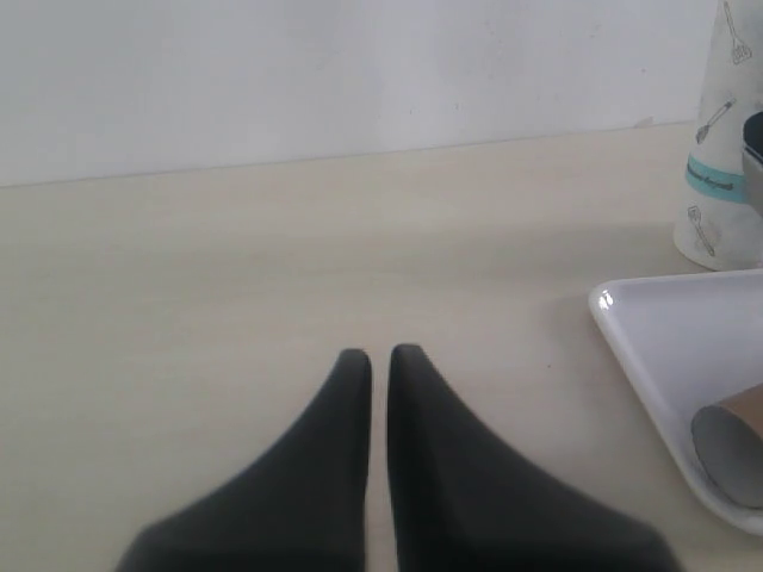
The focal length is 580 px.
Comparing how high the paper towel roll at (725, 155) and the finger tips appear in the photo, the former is higher.
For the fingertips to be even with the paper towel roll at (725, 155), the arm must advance 30.1 cm.
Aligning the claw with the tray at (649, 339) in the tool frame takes 16.7 cm to the right and 10.4 cm down.
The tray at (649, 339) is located 30.1 cm from the end effector's fingertips.
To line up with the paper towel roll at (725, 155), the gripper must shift right.
